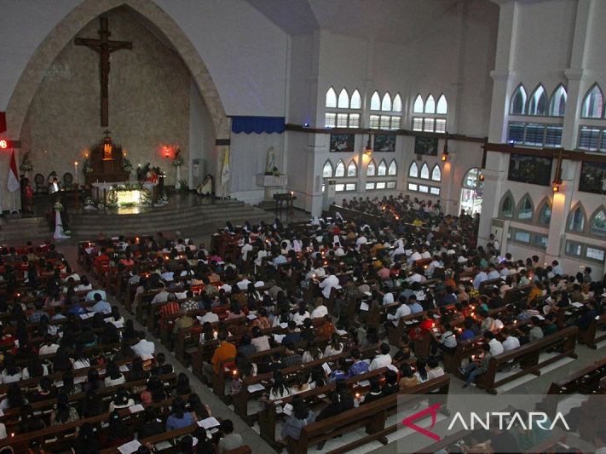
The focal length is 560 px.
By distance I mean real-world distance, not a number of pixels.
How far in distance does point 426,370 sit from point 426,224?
15.1 m

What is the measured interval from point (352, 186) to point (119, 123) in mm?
12189

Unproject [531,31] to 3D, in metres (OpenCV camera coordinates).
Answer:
(7.92, -6.80, 19.50)

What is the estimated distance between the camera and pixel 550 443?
7.33 metres

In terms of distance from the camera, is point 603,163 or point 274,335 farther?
point 603,163

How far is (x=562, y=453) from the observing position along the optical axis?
6735 millimetres

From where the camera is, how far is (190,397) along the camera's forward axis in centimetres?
875

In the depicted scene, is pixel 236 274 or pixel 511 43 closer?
pixel 236 274

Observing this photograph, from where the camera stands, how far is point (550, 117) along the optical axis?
1937cm

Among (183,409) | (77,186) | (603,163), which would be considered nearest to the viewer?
(183,409)

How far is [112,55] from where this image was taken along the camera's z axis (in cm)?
2591

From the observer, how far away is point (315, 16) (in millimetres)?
25077

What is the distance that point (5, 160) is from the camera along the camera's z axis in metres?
21.7

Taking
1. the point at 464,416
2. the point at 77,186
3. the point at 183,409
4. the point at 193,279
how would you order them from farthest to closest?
the point at 77,186 > the point at 193,279 > the point at 464,416 > the point at 183,409

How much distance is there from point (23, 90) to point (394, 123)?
18.2 meters

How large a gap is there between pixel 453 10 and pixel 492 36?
109 inches

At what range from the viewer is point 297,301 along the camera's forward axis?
15797mm

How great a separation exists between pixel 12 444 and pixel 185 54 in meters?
20.6

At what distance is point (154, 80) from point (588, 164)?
19.6m

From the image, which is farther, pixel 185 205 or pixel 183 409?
pixel 185 205

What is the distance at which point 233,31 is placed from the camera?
26.1m

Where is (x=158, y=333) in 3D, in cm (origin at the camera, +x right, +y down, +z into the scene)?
(-342, 252, 1311)

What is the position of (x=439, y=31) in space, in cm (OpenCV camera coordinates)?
(690, -993, 2838)
